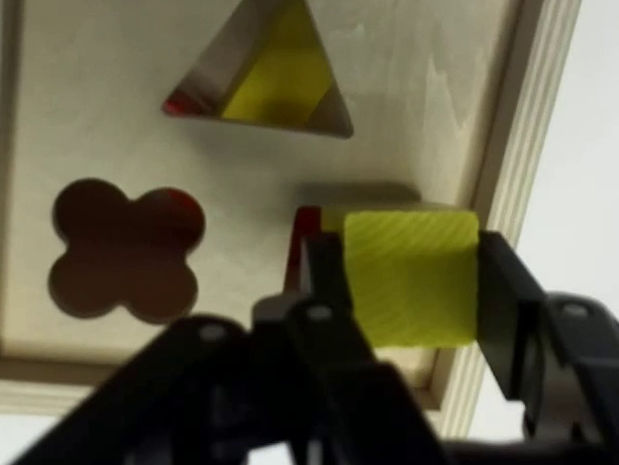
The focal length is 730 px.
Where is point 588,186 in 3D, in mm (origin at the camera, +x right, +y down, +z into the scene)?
(133, -22, 355)

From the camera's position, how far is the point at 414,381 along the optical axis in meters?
0.210

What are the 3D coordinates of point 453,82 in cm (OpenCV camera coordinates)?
(3.6, -3.8, 18.6)

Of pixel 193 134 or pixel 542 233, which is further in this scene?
pixel 542 233

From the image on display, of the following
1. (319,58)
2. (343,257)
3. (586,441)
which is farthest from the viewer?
(319,58)

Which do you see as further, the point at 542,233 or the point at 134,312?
the point at 542,233

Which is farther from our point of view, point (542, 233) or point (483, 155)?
point (542, 233)

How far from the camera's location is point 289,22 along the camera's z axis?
0.572ft

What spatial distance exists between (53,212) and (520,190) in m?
0.120

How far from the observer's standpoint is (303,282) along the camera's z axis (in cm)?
15.3

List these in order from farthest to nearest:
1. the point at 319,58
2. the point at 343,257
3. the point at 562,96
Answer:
the point at 562,96 > the point at 319,58 > the point at 343,257

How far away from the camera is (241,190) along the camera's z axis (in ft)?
0.613

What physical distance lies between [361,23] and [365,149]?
3.2 cm

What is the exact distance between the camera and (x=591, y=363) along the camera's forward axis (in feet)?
0.352

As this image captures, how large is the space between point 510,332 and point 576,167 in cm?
23.3

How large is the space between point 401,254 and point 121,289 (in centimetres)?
7.6

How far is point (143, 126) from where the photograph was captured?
0.579ft

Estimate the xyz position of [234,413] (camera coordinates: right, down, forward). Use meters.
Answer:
(-0.012, 0.029, 0.119)

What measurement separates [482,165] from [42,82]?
0.113 m

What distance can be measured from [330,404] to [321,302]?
34 millimetres

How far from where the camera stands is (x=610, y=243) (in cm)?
36.8

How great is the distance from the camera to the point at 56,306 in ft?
0.619

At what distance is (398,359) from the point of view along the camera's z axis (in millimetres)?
206
